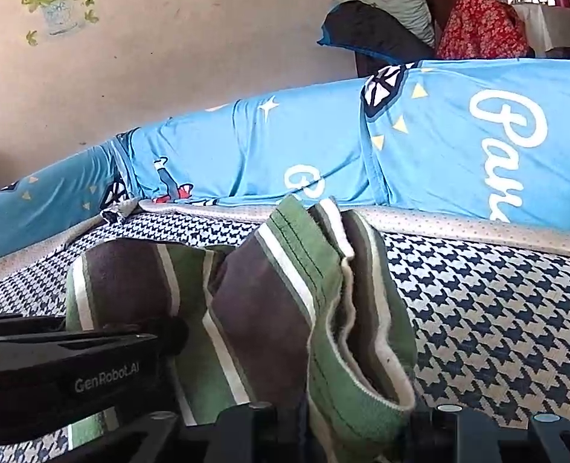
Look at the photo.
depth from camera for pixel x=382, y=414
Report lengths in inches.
Around 3.7 inches.
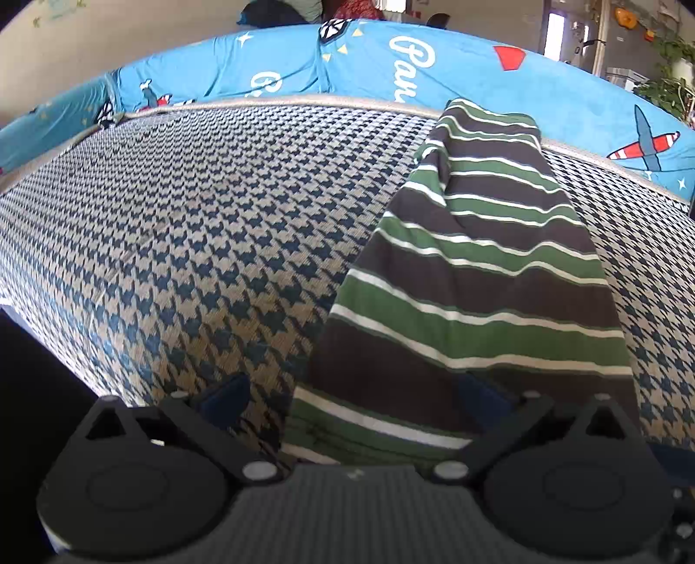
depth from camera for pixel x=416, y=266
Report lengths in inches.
Around 8.0 inches.
